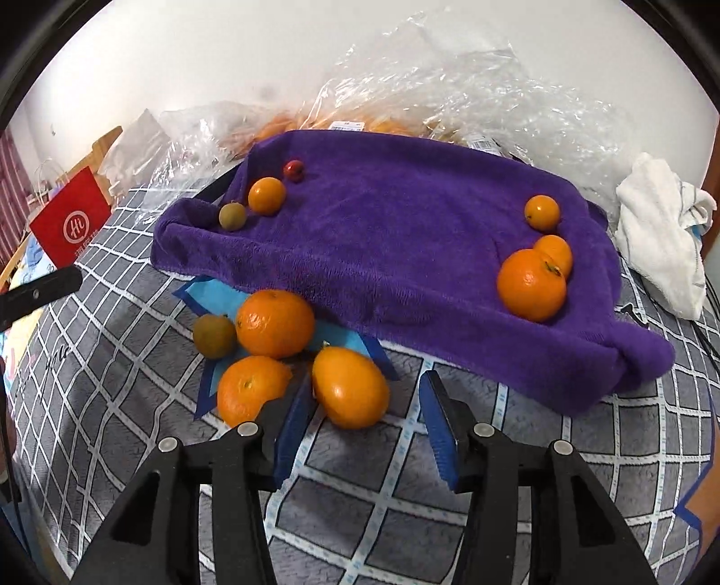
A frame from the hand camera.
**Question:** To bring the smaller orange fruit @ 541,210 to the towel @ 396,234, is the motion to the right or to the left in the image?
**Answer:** Left

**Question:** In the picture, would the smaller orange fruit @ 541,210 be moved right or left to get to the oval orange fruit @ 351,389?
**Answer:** Left

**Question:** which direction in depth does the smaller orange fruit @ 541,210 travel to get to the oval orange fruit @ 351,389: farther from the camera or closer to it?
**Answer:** Closer

